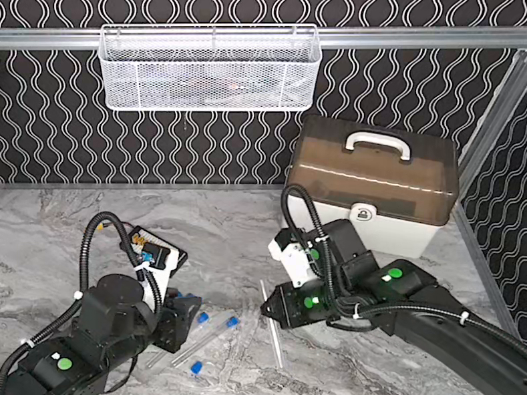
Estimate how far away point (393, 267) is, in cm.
60.1
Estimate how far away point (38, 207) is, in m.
1.196
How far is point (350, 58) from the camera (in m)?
1.015
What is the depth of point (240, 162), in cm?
122.5
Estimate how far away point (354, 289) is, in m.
0.598
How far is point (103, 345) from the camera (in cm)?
57.1
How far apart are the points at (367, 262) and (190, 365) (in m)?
0.431
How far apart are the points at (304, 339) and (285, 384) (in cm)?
10.2
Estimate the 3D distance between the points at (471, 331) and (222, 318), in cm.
53.7
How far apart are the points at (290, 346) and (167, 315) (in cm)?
38.9
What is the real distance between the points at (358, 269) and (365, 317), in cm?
7.2
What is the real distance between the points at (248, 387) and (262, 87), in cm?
57.6
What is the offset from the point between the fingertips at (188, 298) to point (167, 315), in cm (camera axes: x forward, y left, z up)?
-10.4, 2.8, -1.0
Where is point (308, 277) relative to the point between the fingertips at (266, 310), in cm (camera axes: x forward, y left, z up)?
-8.7, -4.9, 6.2
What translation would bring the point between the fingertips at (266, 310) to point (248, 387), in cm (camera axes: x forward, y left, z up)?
9.2, 1.9, -15.5
